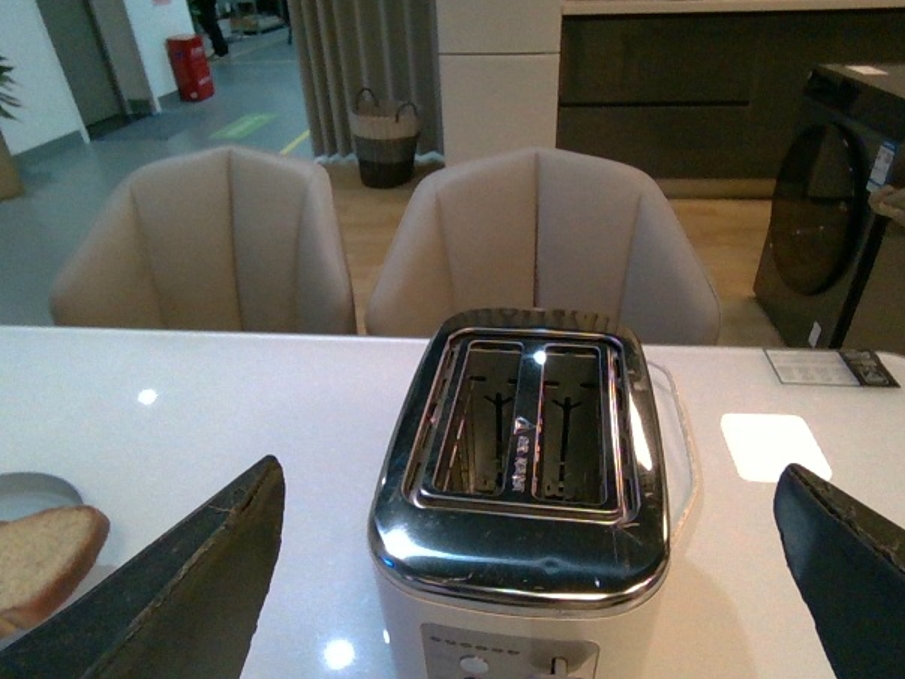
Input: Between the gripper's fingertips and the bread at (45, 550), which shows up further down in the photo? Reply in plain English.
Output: In the photo, the bread at (45, 550) appears further down.
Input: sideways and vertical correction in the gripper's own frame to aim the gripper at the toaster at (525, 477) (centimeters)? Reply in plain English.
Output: In the gripper's own frame, pointing the fingers straight at the toaster at (525, 477) calls for a shift of 1.6 centimetres right and 15.0 centimetres down.
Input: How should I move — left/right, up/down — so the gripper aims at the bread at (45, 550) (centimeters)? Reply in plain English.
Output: In the wrist camera view, aligning the jaws with the bread at (45, 550) takes a move of 30.4 centimetres left and 25.1 centimetres down.
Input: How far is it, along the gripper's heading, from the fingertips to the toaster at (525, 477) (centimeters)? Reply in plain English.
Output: To be level with the toaster at (525, 477), the gripper must still advance 16.5 centimetres.
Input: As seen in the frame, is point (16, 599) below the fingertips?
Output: Yes.
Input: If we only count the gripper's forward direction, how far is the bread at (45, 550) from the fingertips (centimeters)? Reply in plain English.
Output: The axial distance from the jaws to the bread at (45, 550) is 20.1 centimetres.
